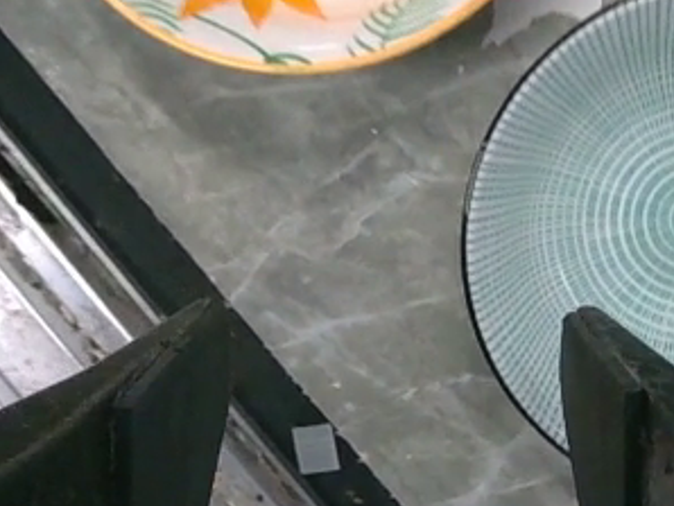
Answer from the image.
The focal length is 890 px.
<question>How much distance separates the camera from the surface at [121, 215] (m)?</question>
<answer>Estimated at 0.269 meters.</answer>
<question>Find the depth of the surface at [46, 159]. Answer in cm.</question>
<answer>About 27.0 centimeters from the camera.</answer>
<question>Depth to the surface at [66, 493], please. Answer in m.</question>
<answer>Somewhere near 0.085 meters.</answer>
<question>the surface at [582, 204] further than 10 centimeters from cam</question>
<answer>Yes</answer>
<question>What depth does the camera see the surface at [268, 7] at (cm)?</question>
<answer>The surface at [268, 7] sits about 21.2 centimeters away.</answer>
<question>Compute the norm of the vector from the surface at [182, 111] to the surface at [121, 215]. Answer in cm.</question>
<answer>About 3.8 centimeters, straight-line.</answer>
